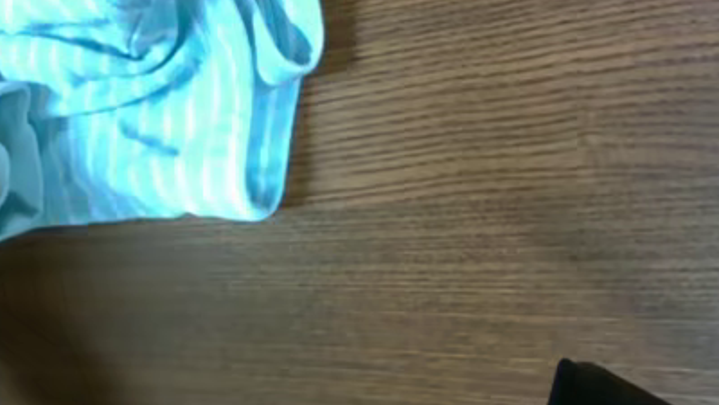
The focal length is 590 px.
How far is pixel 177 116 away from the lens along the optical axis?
0.622 feet

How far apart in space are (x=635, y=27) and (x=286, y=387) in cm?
16.3

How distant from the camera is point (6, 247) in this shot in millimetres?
238

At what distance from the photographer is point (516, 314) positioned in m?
0.190

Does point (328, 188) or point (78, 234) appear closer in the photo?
point (328, 188)

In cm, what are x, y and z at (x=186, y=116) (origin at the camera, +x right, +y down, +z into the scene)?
(-5.8, -2.9, 18.8)

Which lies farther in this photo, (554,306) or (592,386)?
(554,306)

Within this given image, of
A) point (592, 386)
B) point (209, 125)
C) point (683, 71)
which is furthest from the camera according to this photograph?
point (209, 125)

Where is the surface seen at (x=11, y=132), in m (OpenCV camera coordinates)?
(-0.126, -0.025, 0.195)

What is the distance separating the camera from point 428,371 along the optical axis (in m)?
0.203

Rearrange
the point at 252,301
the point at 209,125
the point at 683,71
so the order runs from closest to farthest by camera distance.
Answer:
1. the point at 683,71
2. the point at 209,125
3. the point at 252,301

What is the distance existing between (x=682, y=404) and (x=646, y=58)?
101mm

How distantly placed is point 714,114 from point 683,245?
0.037 m

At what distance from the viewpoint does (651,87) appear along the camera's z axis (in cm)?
16.5

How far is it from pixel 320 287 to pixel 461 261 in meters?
0.049

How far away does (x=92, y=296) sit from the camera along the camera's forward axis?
0.233 metres

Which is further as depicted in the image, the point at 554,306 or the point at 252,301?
the point at 252,301

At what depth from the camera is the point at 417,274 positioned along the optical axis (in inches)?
7.67

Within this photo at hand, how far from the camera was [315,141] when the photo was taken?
0.192m

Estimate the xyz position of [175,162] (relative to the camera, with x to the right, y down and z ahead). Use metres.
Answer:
(-0.061, -0.013, 0.185)

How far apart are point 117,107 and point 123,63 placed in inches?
0.67

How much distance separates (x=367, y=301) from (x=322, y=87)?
73mm

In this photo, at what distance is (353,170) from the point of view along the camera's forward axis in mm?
191
